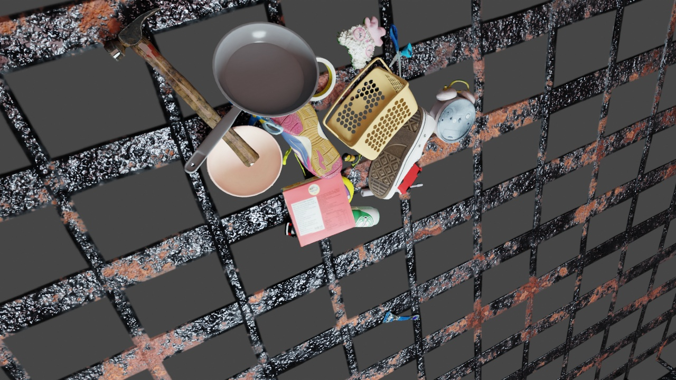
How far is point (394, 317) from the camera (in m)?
1.528
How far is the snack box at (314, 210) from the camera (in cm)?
114.3
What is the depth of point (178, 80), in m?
0.889
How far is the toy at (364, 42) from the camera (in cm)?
104.5
